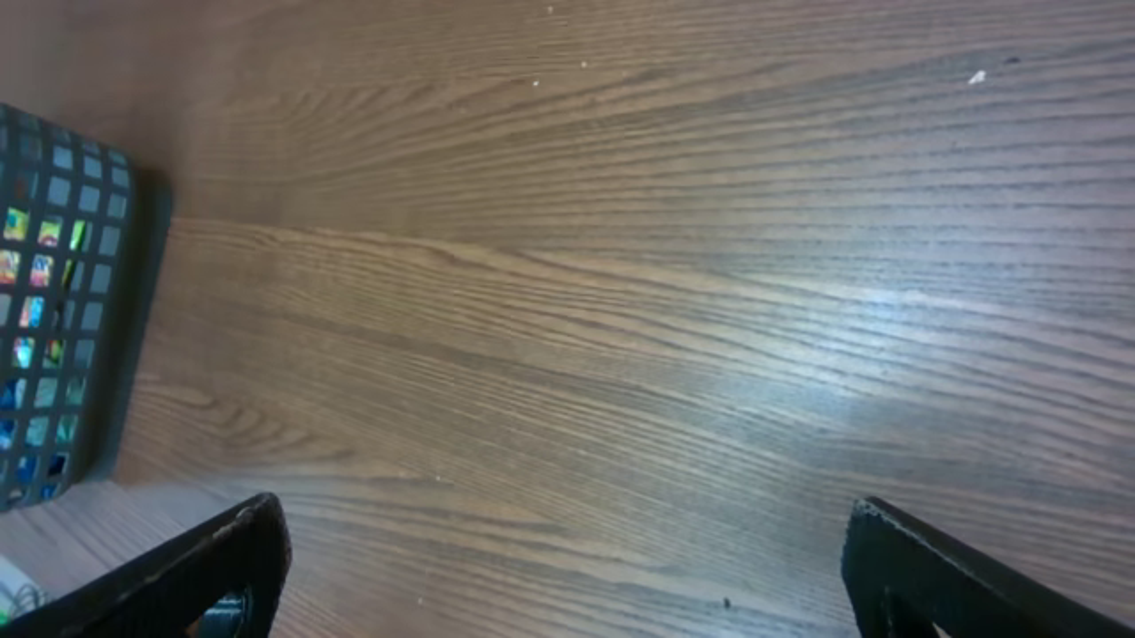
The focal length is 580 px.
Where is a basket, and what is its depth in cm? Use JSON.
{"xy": [84, 206], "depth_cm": 51.1}
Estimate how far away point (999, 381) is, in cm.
25.4
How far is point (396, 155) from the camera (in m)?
0.446
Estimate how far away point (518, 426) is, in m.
0.367
